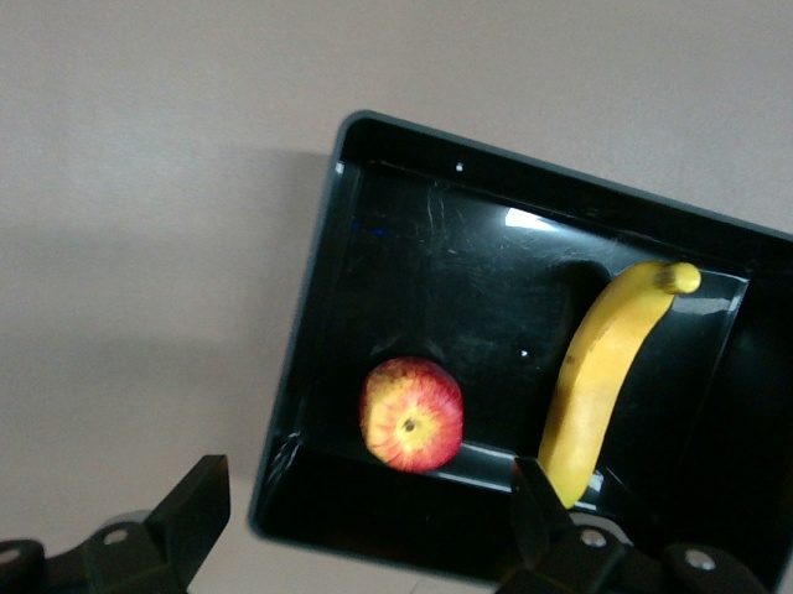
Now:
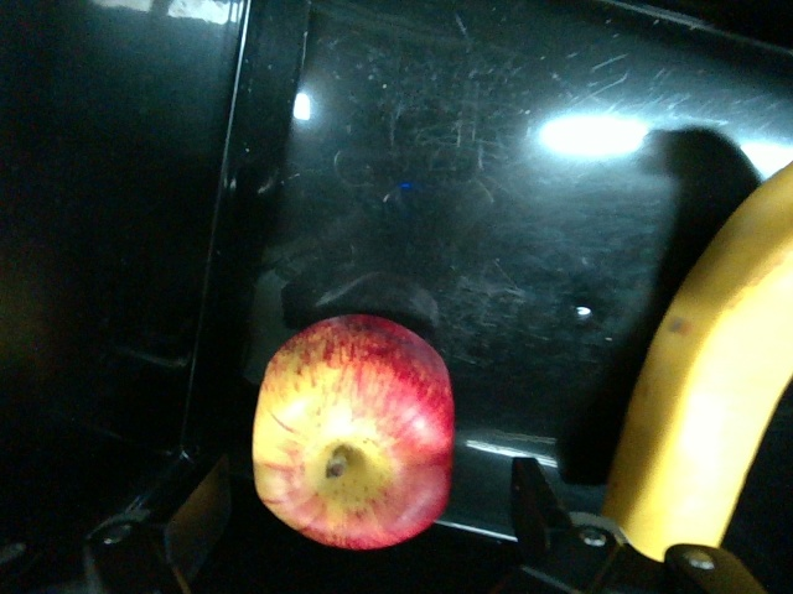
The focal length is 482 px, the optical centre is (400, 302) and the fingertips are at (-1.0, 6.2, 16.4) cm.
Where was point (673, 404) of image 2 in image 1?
[568, 398]
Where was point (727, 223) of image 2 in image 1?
[591, 307]
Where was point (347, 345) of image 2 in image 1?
[413, 369]
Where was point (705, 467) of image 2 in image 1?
[584, 430]
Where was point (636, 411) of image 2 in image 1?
[552, 404]
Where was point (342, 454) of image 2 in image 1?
[412, 420]
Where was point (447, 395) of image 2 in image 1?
[459, 393]
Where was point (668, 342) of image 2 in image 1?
[566, 368]
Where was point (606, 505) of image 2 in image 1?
[539, 455]
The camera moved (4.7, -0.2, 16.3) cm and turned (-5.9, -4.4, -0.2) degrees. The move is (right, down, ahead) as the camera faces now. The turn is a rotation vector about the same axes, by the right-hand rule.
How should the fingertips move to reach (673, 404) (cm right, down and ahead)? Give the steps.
Match in image 1: (568, 398)
Lens distortion: small
Without the rotation = (568, 398) rotated by (5.9, 4.4, 0.2) degrees = (608, 350)
Disparity in x = 608 - 673 = -65 px
Pixels from centre = 608 - 400 = 208 px
Depth = (focal length * move right - pixels from centre * move ahead) / disparity = (482 * 4.7 - 208 * 16.3) / (-65) = (2265.4 - 3390.4) / (-65) = -1125 / (-65) = 17.3 cm
Right of the camera = (x - centre x) * depth / focal length = (673 - 400) * 17.3 / 482 = 9.8 cm
Down from the camera = (y - centre y) * depth / focal length = (404 - 302) * 17.3 / 482 = 3.7 cm
Offset = (right, down, depth) - fingertips = (9.8, 3.7, 17.3) - (-1.0, 6.2, 16.4) = (10.8, -2.5, 0.9) cm
Would the fingertips close on that exact spot? no
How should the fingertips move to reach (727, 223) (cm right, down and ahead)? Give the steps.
Match in image 1: (591, 307)
Lens distortion: small
Without the rotation = (591, 307) rotated by (5.9, 4.4, 0.2) degrees = (636, 257)
Disparity in x = 636 - 727 = -91 px
Pixels from centre = 636 - 400 = 236 px
Depth = (focal length * move right - pixels from centre * move ahead) / disparity = (482 * 4.7 - 236 * 16.3) / (-91) = (2265.4 - 3846.8) / (-91) = -1581.4 / (-91) = 17.4 cm
Right of the camera ≈ 12.0 cm
Down from the camera ≈ -2.9 cm
Offset = (right, down, depth) - fingertips = (12.0, -2.9, 17.4) - (-1.0, 6.2, 16.4) = (13.0, -9.1, 1.0) cm
Would the fingertips close on that exact spot? no
